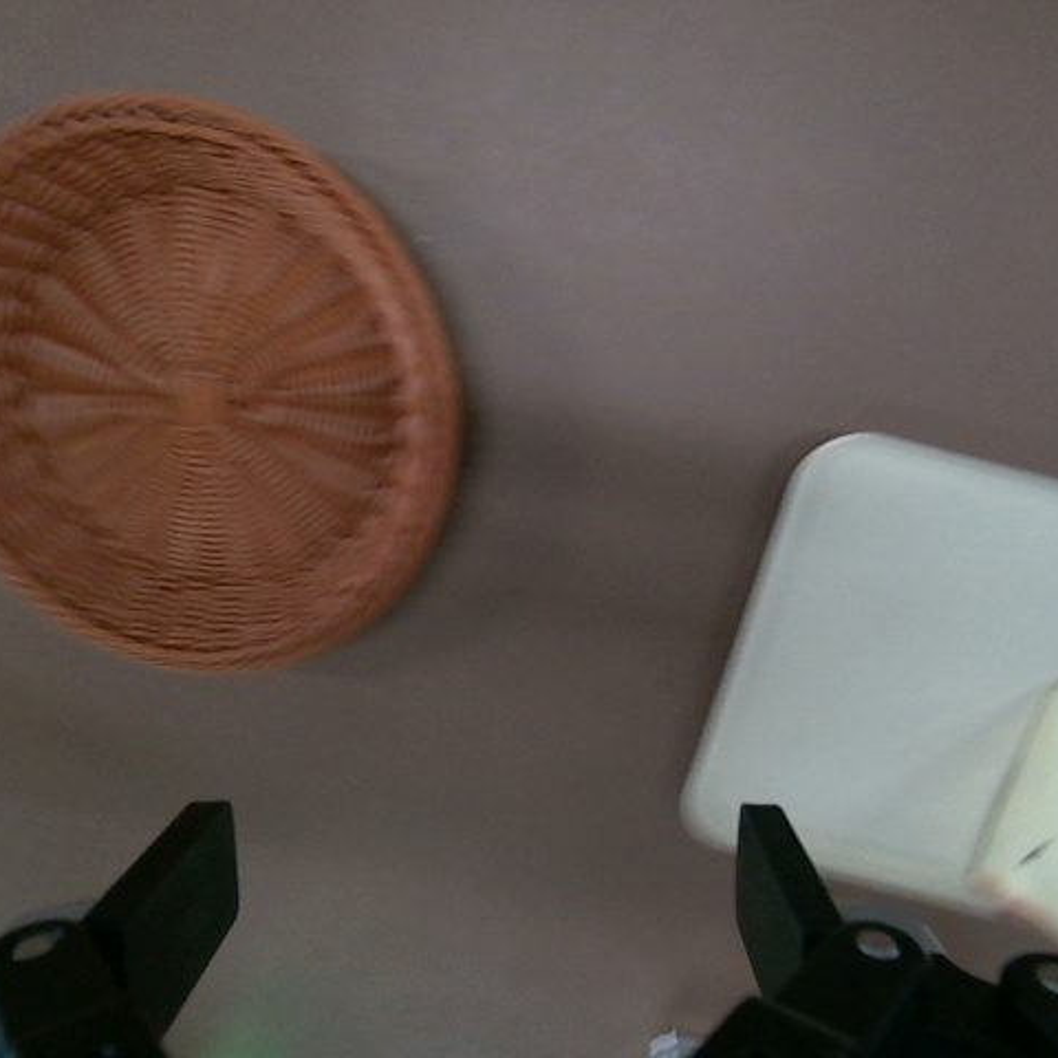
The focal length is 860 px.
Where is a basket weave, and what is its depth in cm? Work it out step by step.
Location: (186, 384)
Edge pixels: (184, 100), (184, 666)
Apparent span = 666 - 100 = 566 px
Physical span ~ 29.2 cm
Depth = focal length * physical span / apparent span = 860 * 29.2 / 566 = 44.4 cm
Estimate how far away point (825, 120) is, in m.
0.419
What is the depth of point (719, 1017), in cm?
57.9
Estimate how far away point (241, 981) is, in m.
0.603
